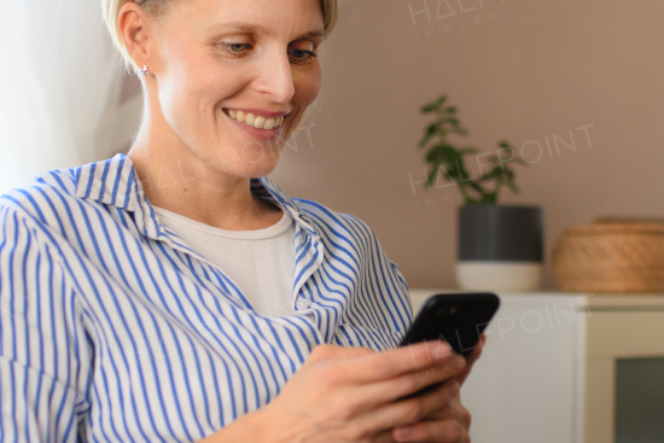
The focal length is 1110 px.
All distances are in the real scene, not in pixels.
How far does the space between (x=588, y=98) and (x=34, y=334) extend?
212 cm

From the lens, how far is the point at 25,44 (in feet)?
6.04

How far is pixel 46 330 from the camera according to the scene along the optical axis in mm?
1089

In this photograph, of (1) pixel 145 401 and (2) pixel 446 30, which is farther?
(2) pixel 446 30

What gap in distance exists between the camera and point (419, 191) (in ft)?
8.37

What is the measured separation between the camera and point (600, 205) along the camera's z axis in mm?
2914

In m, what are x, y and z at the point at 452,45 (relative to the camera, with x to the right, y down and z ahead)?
(0.28, -0.41, 2.63)

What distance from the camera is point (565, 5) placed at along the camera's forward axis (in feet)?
9.44

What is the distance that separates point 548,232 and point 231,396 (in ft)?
5.79

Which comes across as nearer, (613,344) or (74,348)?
(74,348)

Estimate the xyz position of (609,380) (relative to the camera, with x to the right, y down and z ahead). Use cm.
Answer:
(52, 30, 205)

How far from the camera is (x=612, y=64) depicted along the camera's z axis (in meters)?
2.98

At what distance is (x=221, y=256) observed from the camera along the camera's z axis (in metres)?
1.31

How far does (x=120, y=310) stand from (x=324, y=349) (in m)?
0.22

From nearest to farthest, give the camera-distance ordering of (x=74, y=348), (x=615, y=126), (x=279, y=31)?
(x=74, y=348) → (x=279, y=31) → (x=615, y=126)

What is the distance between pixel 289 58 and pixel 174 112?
0.15 m

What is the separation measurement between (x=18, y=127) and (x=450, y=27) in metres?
1.16

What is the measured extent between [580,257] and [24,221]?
1421mm

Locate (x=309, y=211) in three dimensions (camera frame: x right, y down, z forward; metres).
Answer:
(-0.03, -0.01, 1.45)

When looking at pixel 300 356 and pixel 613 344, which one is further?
pixel 613 344

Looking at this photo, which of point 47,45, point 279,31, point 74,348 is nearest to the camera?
point 74,348

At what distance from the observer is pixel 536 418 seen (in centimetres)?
209

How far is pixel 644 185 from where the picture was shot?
3032 mm
